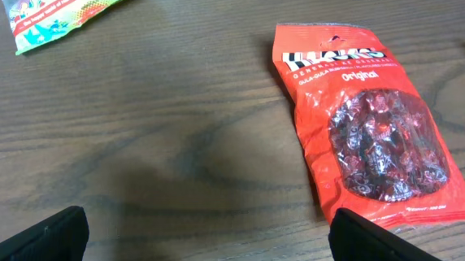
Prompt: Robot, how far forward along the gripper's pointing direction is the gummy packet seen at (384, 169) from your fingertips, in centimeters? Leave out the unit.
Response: 7.2

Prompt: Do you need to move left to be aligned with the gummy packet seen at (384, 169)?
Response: no

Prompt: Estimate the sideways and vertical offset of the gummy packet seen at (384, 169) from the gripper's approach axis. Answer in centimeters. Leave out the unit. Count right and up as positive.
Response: (11.8, -2.8)

